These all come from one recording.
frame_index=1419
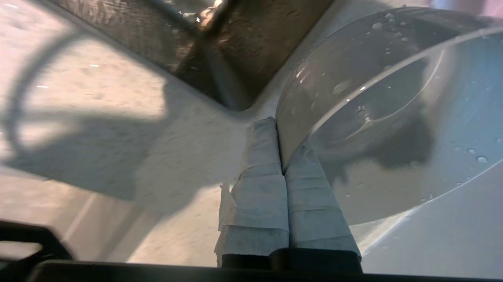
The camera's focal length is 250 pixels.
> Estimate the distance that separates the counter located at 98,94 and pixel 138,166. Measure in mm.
60 mm.
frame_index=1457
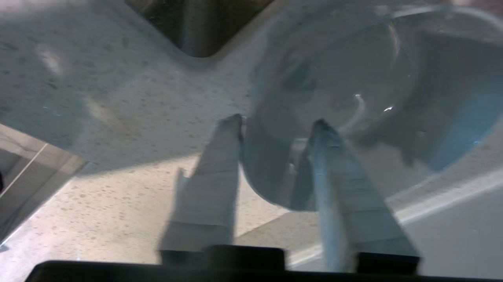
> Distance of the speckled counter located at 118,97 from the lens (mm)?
152 mm.
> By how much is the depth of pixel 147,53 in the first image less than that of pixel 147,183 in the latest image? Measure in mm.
50 mm.
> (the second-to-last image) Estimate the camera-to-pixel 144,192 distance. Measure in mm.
206 mm.
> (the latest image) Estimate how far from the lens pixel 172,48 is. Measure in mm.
139 mm.
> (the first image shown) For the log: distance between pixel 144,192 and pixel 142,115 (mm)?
69 mm.
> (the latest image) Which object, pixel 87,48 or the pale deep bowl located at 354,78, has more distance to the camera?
The pale deep bowl located at 354,78.
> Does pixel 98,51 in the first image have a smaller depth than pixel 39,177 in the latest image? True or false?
True.
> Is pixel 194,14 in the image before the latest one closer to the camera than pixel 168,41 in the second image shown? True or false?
False.
